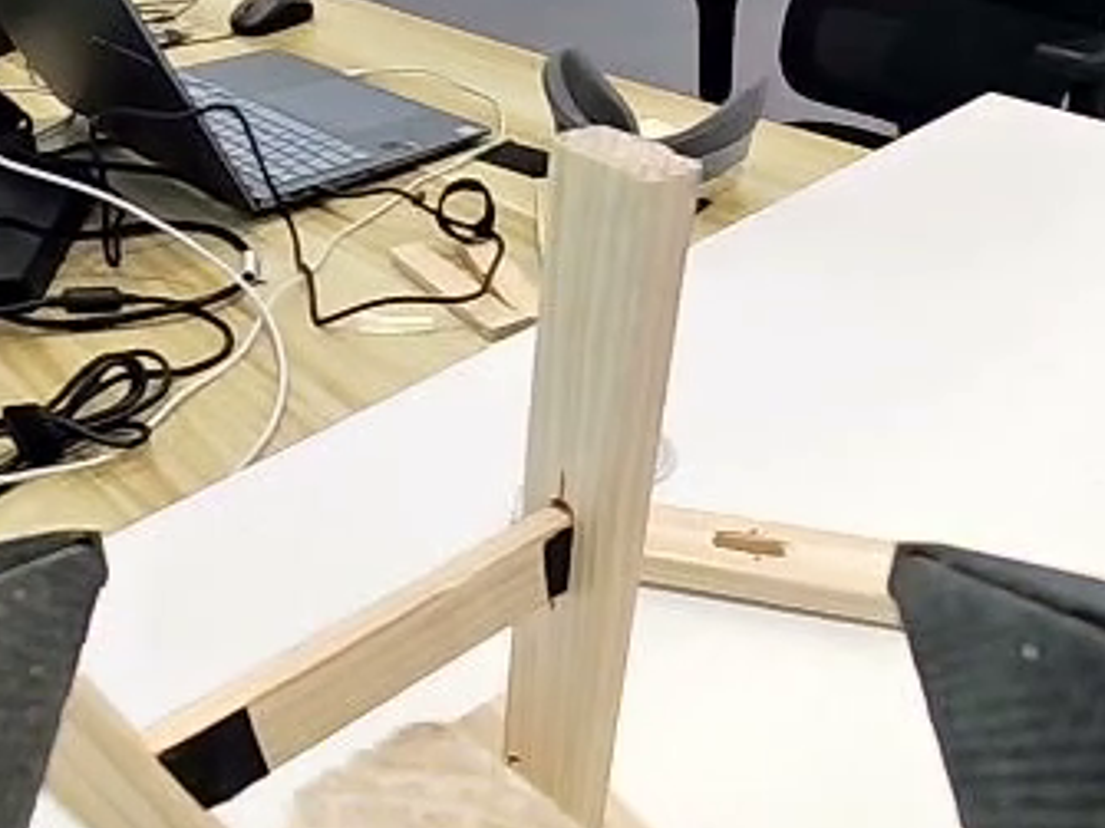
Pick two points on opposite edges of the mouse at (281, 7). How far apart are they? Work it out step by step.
True span ≈ 9.8 cm
Endpoints: (227, 18), (312, 1)
Apparent span = √((312 − 227)² + (18 − 1)²) = 87 px
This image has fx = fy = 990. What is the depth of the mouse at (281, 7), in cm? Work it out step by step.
Distance = focal length × true span / apparent span = 990 × 9.8 / 87 = 111.5 cm
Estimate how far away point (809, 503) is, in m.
0.501
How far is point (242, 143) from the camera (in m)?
0.835
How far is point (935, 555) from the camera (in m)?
0.089
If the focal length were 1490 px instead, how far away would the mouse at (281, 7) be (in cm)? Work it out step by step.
Distance = focal length × true span / apparent span = 1490 × 9.8 / 87 = 167.8 cm
